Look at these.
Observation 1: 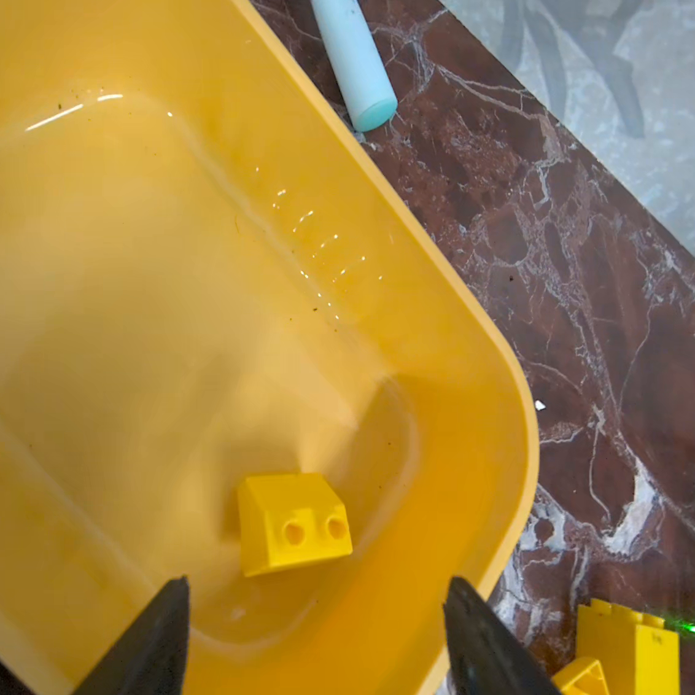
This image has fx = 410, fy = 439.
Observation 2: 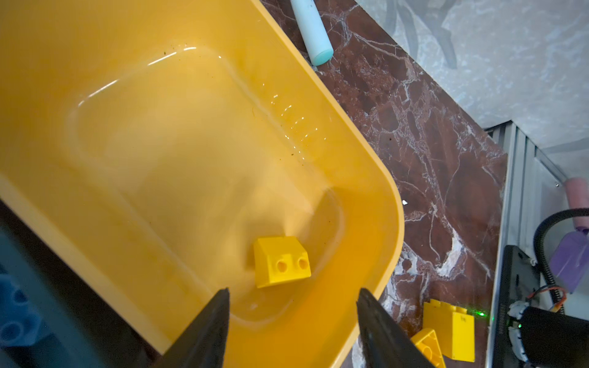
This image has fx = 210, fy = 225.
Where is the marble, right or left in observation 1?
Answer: right
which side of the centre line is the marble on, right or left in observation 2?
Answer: right
